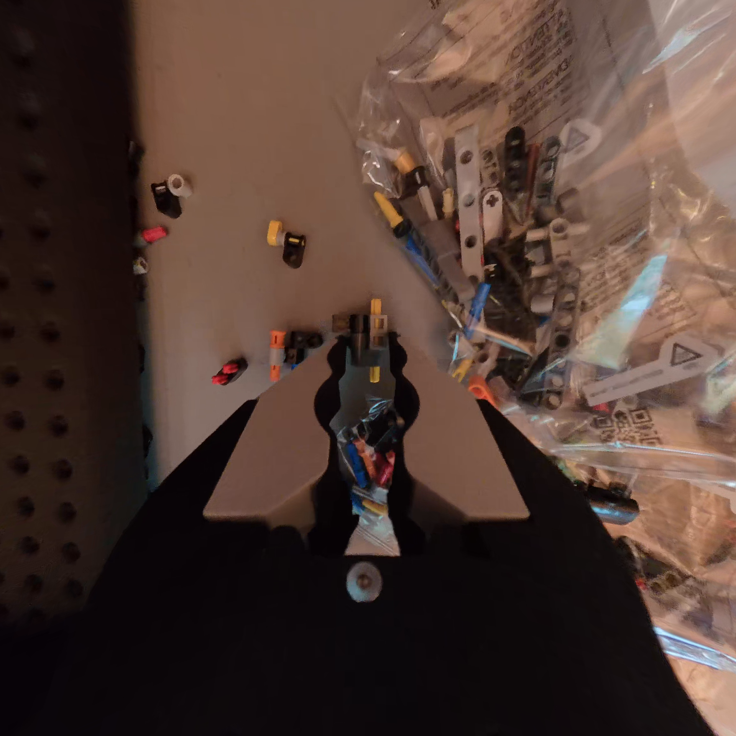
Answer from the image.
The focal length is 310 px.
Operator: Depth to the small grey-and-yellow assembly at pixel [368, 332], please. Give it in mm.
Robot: 142 millimetres
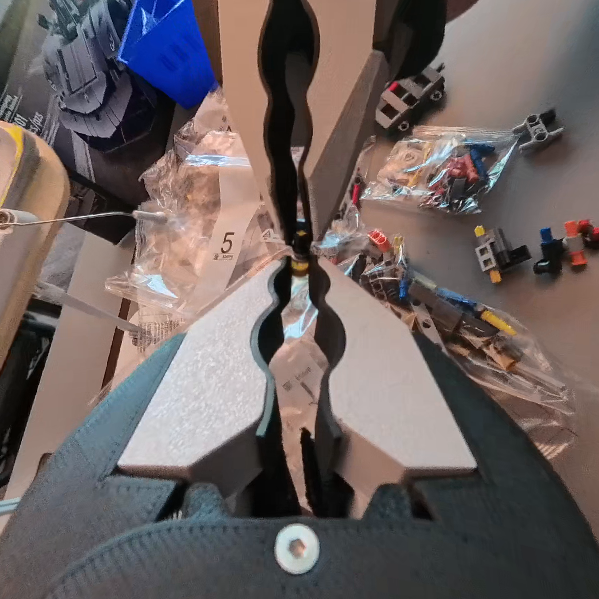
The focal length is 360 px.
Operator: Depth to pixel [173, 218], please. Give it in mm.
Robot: 395 millimetres
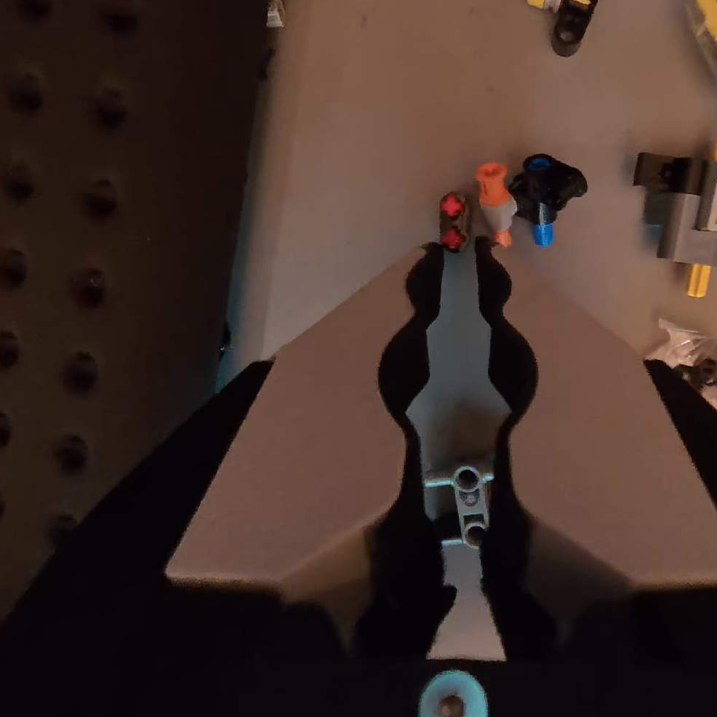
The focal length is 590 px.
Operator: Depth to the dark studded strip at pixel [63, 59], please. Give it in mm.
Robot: 148 millimetres
